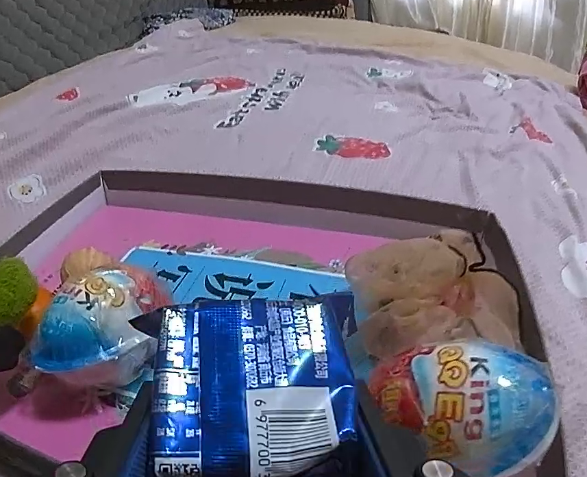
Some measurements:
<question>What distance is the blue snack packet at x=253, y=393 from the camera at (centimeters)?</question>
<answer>9.4 centimeters from the camera.</answer>
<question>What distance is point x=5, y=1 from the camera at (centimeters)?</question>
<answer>67.4 centimeters from the camera.</answer>
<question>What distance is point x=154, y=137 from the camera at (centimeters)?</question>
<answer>42.9 centimeters from the camera.</answer>
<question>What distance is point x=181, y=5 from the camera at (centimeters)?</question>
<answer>144.2 centimeters from the camera.</answer>
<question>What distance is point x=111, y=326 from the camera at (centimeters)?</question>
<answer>15.2 centimeters from the camera.</answer>
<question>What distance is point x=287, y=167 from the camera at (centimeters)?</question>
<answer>38.2 centimeters from the camera.</answer>
